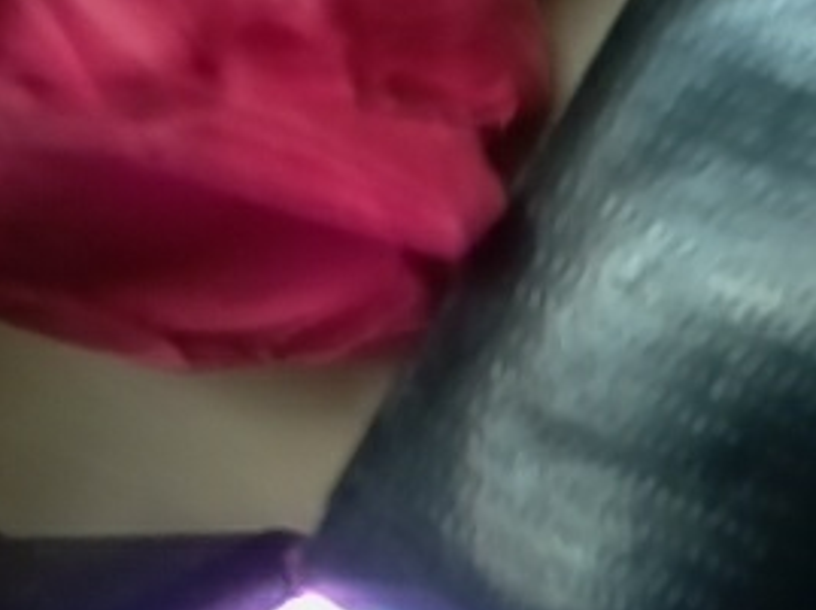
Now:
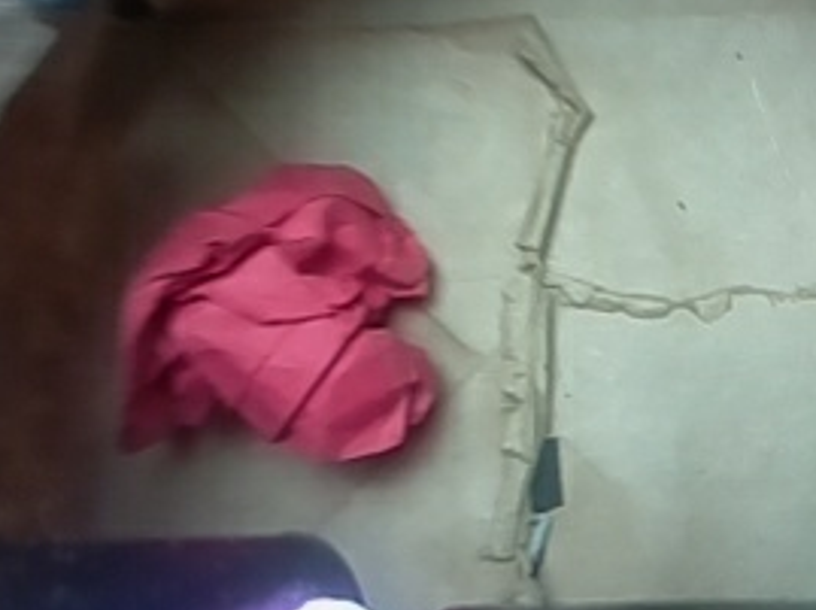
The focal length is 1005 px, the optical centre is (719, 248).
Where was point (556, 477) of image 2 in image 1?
out of view
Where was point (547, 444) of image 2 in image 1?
out of view
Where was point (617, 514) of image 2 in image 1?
out of view
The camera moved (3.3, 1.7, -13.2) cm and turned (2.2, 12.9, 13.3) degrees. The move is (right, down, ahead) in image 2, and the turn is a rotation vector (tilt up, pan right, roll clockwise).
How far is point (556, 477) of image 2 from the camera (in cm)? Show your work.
Same point in image 1: out of view, so can't triangulate
Estimated depth: about 19.5 cm
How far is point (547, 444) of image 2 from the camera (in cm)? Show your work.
Same point in image 1: out of view, so can't triangulate
Estimated depth: about 19.7 cm
